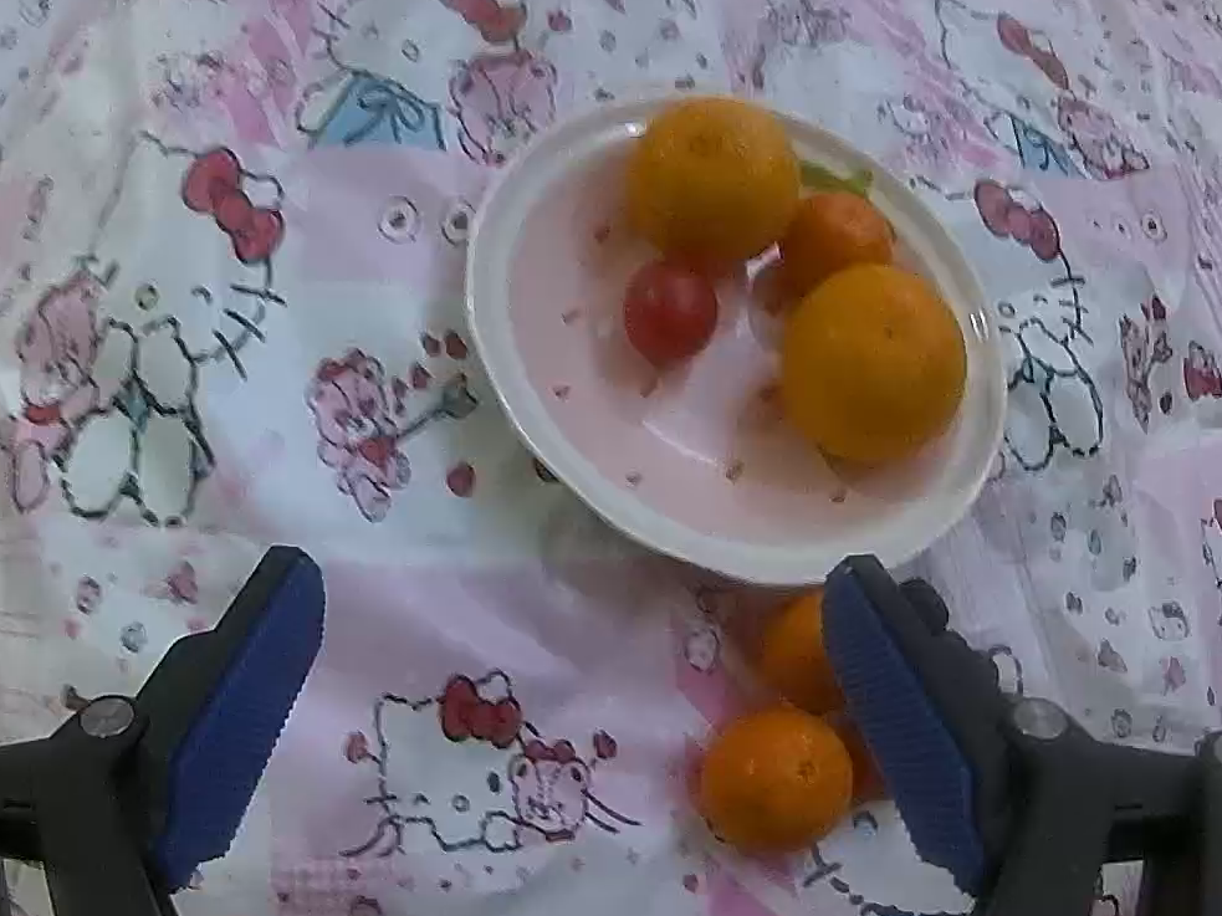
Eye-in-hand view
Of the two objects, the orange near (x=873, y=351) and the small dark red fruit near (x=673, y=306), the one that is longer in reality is the orange.
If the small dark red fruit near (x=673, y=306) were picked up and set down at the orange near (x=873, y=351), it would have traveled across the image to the right.
